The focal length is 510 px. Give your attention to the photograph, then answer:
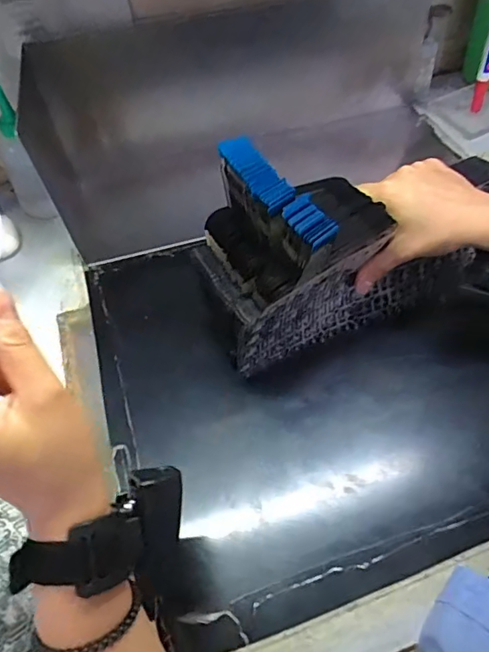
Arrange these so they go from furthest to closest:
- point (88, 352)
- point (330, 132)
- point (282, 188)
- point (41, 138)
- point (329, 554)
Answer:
point (330, 132) > point (41, 138) > point (88, 352) > point (329, 554) > point (282, 188)

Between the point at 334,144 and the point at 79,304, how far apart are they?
0.402m

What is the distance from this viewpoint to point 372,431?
437 millimetres

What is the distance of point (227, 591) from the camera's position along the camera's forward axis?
14.60 inches

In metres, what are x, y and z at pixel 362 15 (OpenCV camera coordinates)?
(0.150, -0.395, 0.636)

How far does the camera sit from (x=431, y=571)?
1.207 feet

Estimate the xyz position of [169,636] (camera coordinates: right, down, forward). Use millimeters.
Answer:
(-50, 209, 356)

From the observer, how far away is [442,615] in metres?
0.309

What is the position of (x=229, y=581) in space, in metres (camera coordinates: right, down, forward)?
(-0.011, 0.183, 0.374)

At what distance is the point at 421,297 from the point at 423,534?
0.714 feet

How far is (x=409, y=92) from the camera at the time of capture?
70.3 cm

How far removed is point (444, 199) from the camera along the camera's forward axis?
0.398 m

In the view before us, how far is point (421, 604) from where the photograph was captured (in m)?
0.357

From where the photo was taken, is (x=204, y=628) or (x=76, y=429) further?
(x=204, y=628)

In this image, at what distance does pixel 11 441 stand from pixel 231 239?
0.718 ft

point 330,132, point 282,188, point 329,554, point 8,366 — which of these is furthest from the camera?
point 330,132

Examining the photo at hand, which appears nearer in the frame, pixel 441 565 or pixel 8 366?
pixel 8 366

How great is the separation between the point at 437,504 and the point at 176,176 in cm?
45.1

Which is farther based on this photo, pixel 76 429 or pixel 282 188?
pixel 282 188

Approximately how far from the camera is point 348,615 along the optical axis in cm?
35.8

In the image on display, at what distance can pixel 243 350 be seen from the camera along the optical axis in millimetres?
436

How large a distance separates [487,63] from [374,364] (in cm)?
42.0
